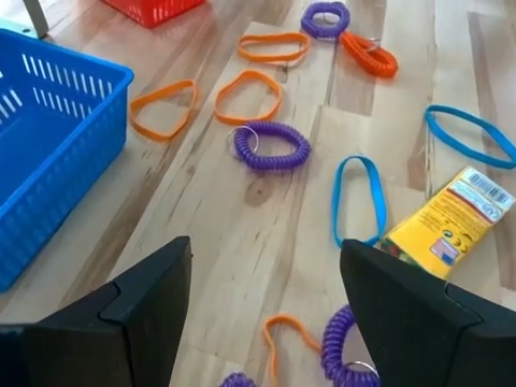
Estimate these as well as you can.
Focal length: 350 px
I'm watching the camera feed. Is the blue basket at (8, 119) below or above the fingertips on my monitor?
above
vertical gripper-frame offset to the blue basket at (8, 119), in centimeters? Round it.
up 2
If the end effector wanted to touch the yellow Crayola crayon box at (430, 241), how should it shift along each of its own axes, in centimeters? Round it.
right 11 / down 4 / forward 9
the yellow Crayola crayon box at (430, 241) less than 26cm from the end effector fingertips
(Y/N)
Y
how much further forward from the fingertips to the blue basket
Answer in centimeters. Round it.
16
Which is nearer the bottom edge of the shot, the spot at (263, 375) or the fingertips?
the spot at (263, 375)
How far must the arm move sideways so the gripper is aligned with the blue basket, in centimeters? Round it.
left 18
